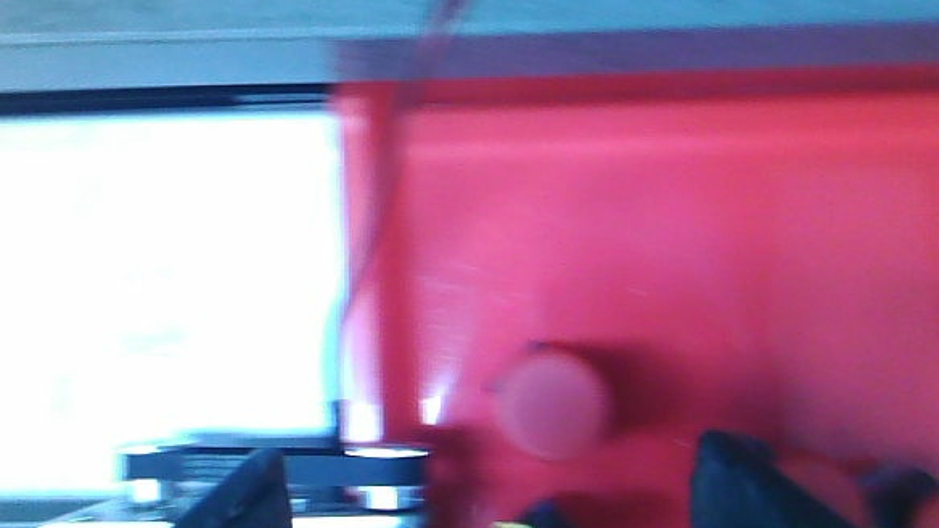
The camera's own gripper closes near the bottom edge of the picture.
**Question:** From fingertips to the red tray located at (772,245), what's the distance? No need to be exact. Use a full sentence.
**Answer:** The straight-line distance between the gripper tips and the red tray is 25 cm.

